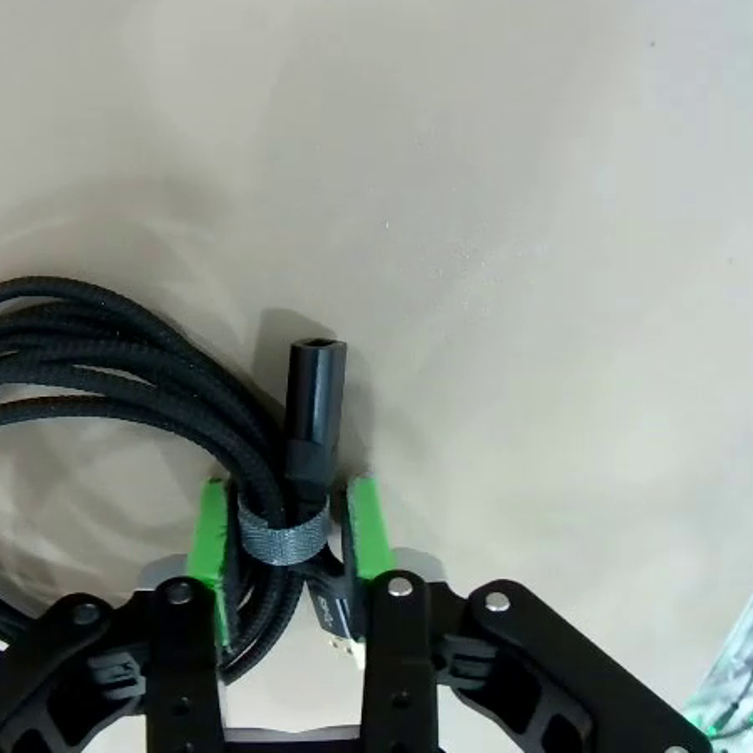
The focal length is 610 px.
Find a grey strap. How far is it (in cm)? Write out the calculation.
Position in the image: (291, 544)
Edge pixels: (242, 532), (327, 535)
Size in pixels = √((327 - 242)² + (535 - 532)²) = 85 px
True size ≈ 2.1 cm
Distance from the camera = focal length · true size / size in pixels = 610 · 2.1 / 85 = 15.1 cm
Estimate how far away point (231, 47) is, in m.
0.12
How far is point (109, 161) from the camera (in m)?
0.13
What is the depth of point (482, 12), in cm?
11.9
